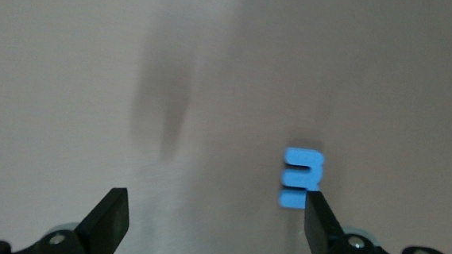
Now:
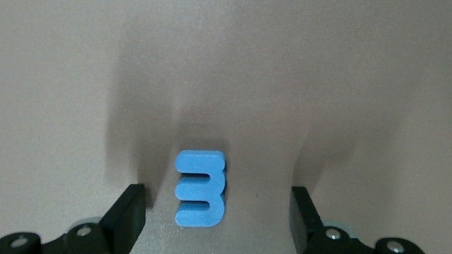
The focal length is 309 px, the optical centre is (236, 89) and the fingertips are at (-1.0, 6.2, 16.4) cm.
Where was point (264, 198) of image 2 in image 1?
[346, 189]
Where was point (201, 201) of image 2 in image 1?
[301, 188]
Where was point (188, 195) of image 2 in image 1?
[293, 182]
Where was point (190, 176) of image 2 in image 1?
[295, 167]
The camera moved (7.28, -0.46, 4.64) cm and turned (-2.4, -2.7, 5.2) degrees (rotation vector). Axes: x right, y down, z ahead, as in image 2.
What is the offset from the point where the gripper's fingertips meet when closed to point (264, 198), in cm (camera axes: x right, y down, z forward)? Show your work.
Same point in image 1: (346, 189)
Lens distortion: small
With the camera's turn undone = (346, 189) rotated by (2.4, 2.7, -5.2) degrees = (369, 166)
Parallax in x = 369 - 264 = 105 px
Pixels from centre = 369 - 236 = 133 px
Depth = (focal length × move right - pixels from centre × move ahead) / parallax = (309 × 7.28 - 133 × 4.64) / 105 = (2249.52 - 617.12) / 105 = 1632.4 / 105 = 15.5 cm
Right of the camera = (x - centre x) × depth / focal length = (264 - 236) × 15.5 / 309 = 1.4 cm
Down from the camera = (y - centre y) × depth / focal length = (198 - 89) × 15.5 / 309 = 5.5 cm
From the fingertips = (right, down, depth) - fingertips = (1.4, 5.5, 15.5) - (-1.0, 6.2, 16.4) = (2.4, -0.7, -0.9) cm
If I closed now, would that point be between the fingertips? maybe
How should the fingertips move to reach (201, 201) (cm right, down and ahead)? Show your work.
Same point in image 1: (301, 188)
Lens distortion: small
With the camera's turn undone = (301, 188) rotated by (2.4, 2.7, -5.2) degrees = (324, 168)
Parallax in x = 324 - 201 = 123 px
Pixels from centre = 324 - 236 = 88 px
Depth = (focal length × move right - pixels from centre × move ahead) / parallax = (309 × 7.28 - 88 × 4.64) / 123 = (2249.52 - 408.32) / 123 = 1841.2 / 123 = 15.0 cm
Right of the camera = (x - centre x) × depth / focal length = (201 - 236) × 15.0 / 309 = -1.7 cm
Down from the camera = (y - centre y) × depth / focal length = (201 - 89) × 15.0 / 309 = 5.4 cm
From the fingertips = (right, down, depth) - fingertips = (-1.7, 5.4, 15.0) - (-1.0, 6.2, 16.4) = (-0.7, -0.8, -1.4) cm
If I closed now, would that point be between the fingertips? yes
